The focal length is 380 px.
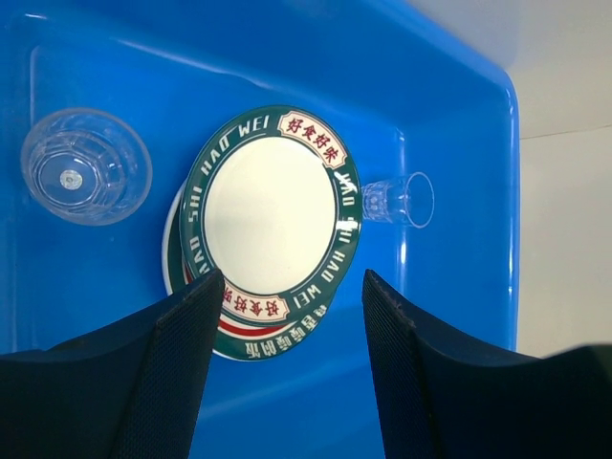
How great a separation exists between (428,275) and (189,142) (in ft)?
1.160

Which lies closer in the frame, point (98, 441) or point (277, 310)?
point (98, 441)

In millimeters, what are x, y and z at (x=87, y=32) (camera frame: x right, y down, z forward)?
(-152, -139, 257)

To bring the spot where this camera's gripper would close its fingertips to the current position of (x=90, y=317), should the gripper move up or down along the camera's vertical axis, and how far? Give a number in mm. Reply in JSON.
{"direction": "down", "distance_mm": 44}

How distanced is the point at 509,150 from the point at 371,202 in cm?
17.0

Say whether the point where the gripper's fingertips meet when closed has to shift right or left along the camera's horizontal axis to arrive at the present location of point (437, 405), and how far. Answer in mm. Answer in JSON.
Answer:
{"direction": "right", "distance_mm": 28}

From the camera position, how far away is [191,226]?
0.288 metres

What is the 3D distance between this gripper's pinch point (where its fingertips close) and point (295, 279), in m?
0.226

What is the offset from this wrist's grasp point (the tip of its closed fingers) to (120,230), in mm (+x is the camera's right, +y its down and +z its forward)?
(-131, -18, 128)

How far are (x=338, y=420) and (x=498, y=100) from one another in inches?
15.29

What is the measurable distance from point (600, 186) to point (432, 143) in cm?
37.4

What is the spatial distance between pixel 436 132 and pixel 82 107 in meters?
0.402

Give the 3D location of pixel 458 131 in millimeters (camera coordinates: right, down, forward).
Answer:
(192, -128, 471)

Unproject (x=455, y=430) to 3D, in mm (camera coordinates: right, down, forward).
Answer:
(25, 33, 62)

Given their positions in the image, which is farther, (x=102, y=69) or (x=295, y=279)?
(x=295, y=279)

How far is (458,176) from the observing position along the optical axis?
0.476 m

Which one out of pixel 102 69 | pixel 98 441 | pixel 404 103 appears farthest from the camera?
pixel 404 103

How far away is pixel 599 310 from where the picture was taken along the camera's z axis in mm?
647

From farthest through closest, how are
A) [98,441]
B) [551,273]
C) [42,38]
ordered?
[551,273] > [42,38] > [98,441]

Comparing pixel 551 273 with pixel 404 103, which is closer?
pixel 404 103

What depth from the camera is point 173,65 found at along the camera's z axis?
11.86 inches

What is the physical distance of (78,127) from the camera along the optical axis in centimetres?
24.8

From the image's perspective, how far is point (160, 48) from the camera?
11.42 inches

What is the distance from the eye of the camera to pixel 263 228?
34.5cm

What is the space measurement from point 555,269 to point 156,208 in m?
0.712

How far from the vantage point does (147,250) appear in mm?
291

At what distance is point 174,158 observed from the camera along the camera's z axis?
304 mm
